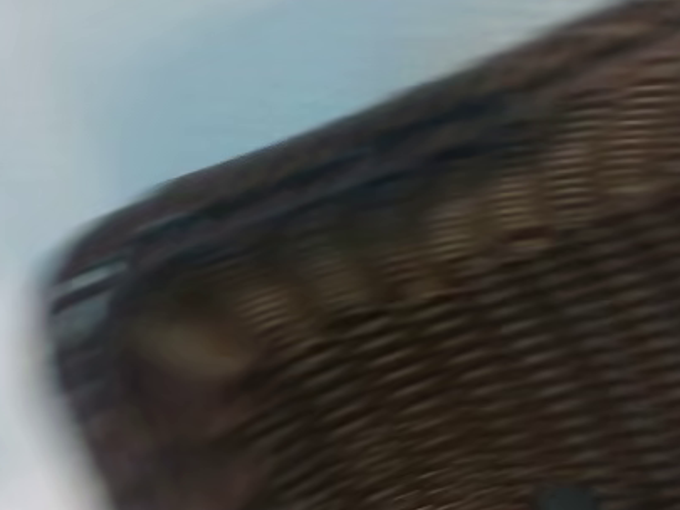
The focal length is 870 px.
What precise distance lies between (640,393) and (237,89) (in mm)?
131

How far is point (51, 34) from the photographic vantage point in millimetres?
233

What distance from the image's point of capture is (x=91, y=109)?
23.2 centimetres

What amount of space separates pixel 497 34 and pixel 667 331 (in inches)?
3.56

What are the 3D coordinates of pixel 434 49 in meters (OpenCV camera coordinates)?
(0.025, -0.055, 0.230)

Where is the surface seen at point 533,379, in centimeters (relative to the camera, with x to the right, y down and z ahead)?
(5.0, 3.2, 22.3)

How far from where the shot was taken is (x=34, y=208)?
0.762 ft

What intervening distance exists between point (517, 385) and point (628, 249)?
46 millimetres

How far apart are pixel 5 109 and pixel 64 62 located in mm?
19

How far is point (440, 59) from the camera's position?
9.08 inches

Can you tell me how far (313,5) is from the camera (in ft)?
0.759

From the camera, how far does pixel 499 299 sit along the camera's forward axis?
22.6 cm

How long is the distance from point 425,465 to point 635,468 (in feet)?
0.177

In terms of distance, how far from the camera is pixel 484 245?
22.8 cm

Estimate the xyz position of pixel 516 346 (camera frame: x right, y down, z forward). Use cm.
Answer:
(4.6, 2.4, 22.4)

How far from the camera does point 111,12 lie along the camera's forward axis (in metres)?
0.233

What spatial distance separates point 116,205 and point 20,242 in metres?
0.026

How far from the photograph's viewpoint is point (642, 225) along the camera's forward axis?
226 millimetres
